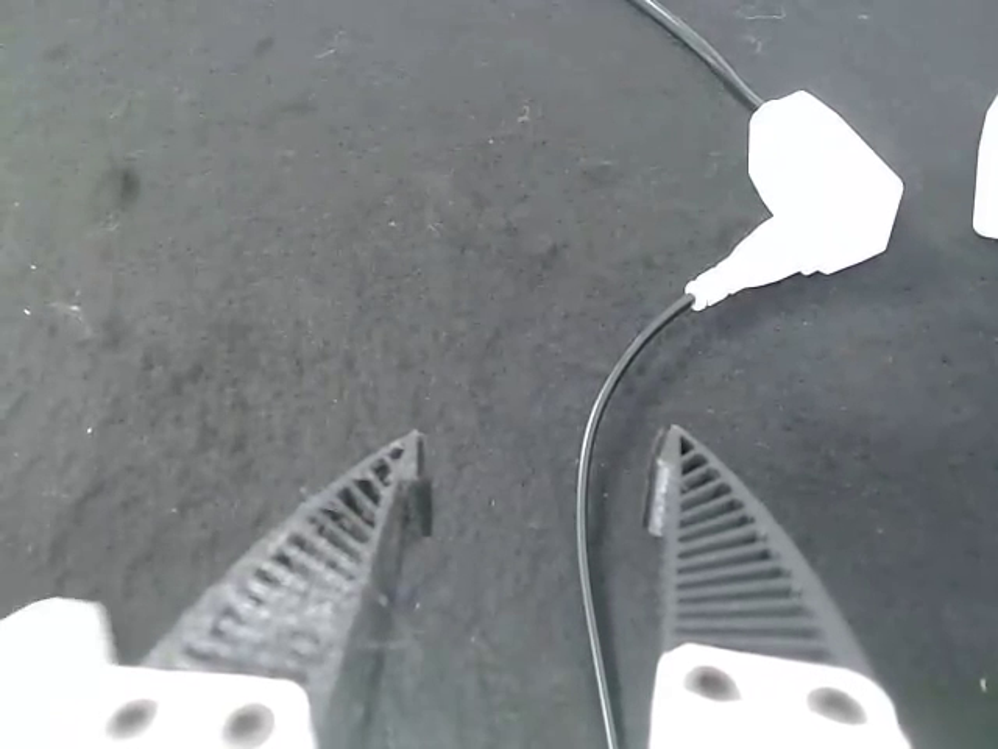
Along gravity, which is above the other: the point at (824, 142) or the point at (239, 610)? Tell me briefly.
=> Of the point at (824, 142) and the point at (239, 610), the point at (239, 610) is higher.
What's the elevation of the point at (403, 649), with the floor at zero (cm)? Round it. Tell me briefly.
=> The point at (403, 649) is 0 centimeters above the floor.
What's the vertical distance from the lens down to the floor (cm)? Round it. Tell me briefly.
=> The lens's height over the floor is 19 centimeters.
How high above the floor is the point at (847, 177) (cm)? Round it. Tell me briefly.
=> Relative to the floor, the height of the point at (847, 177) is 2 centimeters.
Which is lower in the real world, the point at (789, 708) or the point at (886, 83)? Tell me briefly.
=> The one that's lower is the point at (886, 83).
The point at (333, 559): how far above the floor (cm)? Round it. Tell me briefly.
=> Measured up from the floor, the point at (333, 559) is at 9 centimeters.
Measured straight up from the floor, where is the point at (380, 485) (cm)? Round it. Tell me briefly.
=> The point at (380, 485) is 8 centimeters above the floor.
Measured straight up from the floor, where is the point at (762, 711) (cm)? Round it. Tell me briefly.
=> Measured up from the floor, the point at (762, 711) is at 10 centimeters.
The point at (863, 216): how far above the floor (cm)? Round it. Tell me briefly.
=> The point at (863, 216) is 2 centimeters above the floor.
